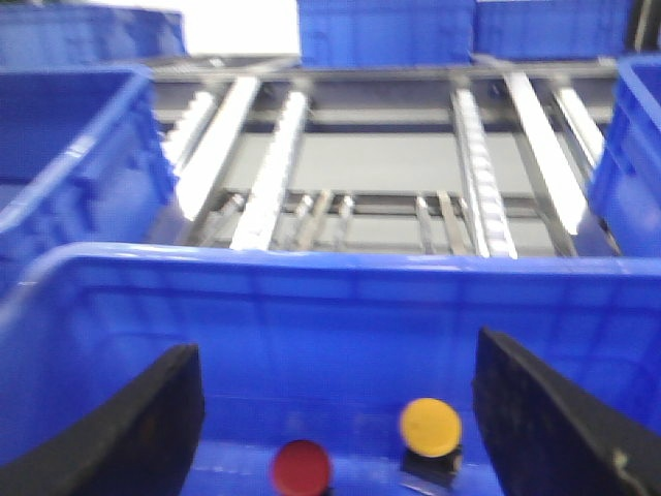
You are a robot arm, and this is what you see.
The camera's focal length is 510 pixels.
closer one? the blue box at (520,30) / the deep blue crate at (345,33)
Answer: The deep blue crate
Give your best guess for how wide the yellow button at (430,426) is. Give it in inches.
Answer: 1.5 in
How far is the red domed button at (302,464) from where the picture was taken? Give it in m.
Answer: 0.322 m
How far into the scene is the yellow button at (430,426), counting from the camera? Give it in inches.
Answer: 13.1 in
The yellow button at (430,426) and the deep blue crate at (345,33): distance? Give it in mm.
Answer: 1152 mm
